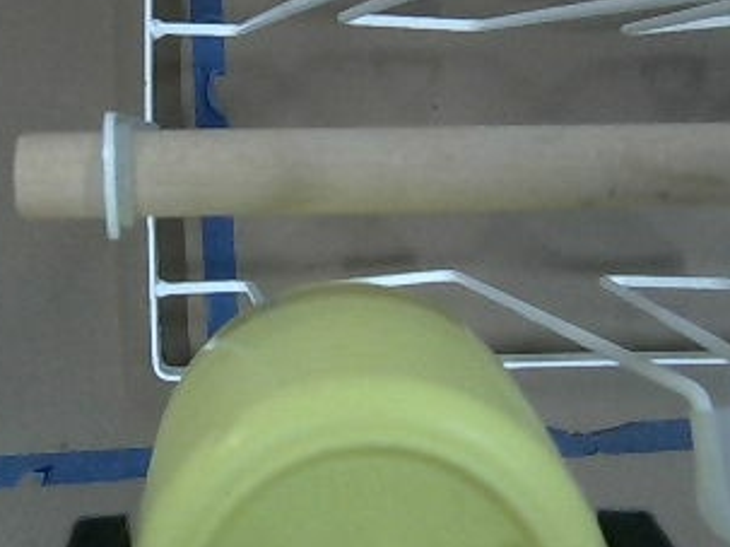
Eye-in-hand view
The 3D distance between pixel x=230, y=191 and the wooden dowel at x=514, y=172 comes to 4 cm.
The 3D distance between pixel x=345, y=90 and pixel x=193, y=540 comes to 23 cm.
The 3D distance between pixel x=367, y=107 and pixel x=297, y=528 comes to 23 cm.
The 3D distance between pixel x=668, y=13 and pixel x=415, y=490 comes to 26 cm.
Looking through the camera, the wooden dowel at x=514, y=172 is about 18 cm away.
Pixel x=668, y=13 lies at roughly 35 cm from the camera.
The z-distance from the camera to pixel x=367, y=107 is 34 cm.
